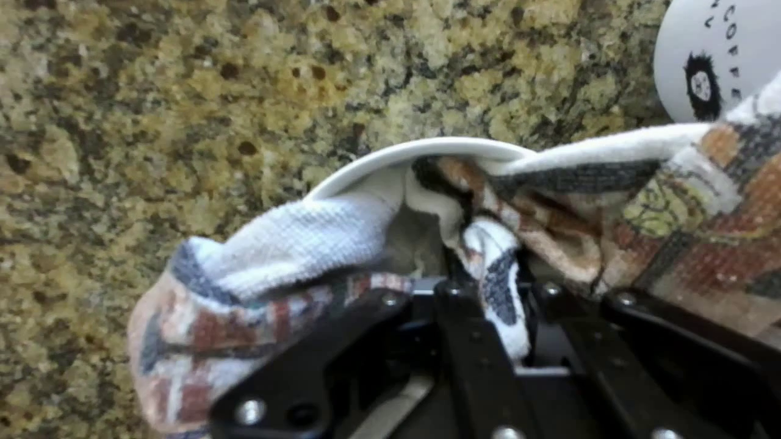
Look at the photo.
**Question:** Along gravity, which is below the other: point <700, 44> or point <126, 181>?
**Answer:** Point <126, 181>

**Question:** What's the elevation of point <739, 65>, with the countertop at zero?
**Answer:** Approximately 2.4 in

